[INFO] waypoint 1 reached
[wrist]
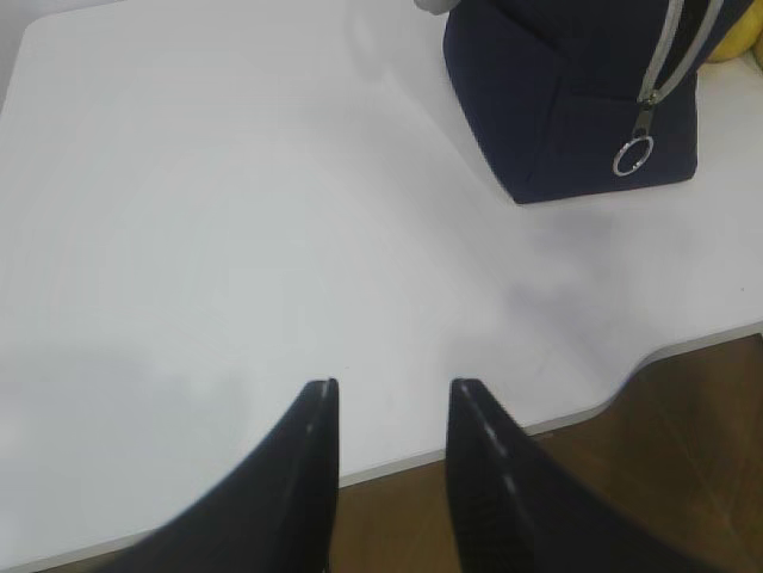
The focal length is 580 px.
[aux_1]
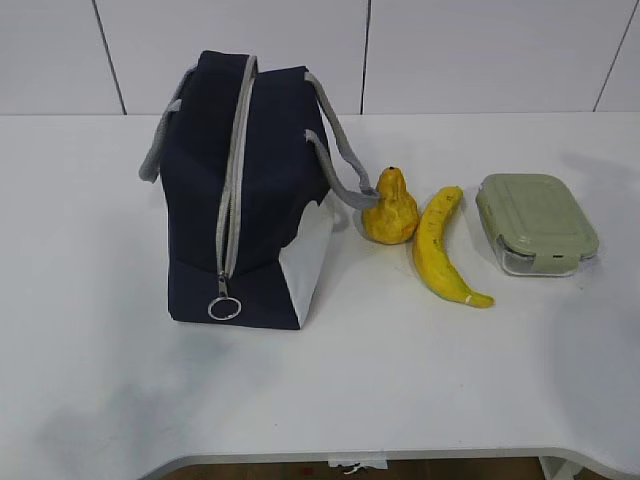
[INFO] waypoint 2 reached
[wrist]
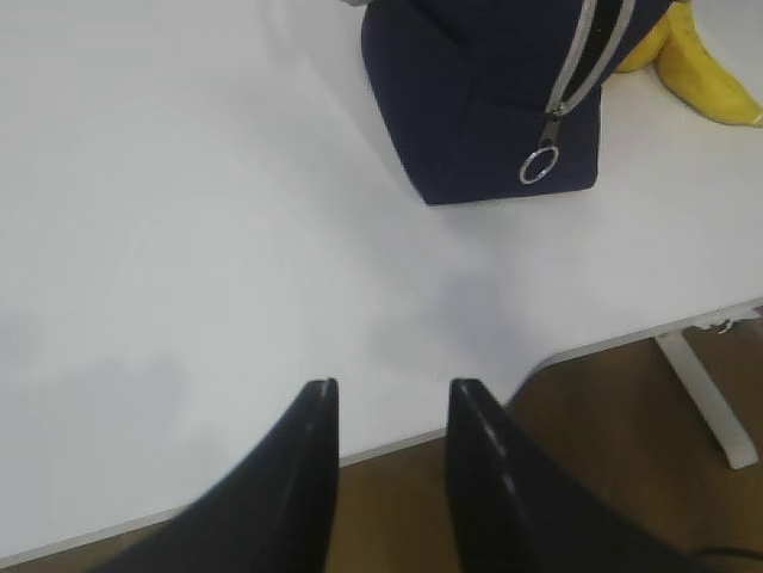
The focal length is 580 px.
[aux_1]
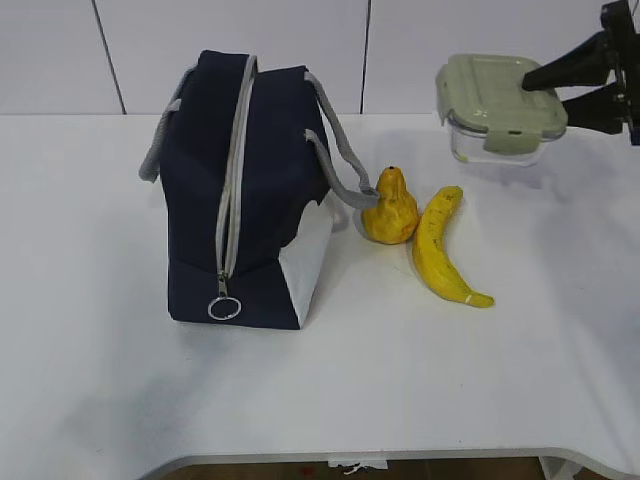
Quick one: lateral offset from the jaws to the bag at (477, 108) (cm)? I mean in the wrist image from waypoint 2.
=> For the fingers to line up with the bag at (477, 108), the hand should shift 5.7 cm right.
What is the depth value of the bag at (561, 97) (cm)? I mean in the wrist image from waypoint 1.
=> From the lens, the bag at (561, 97) is about 37.5 cm away.
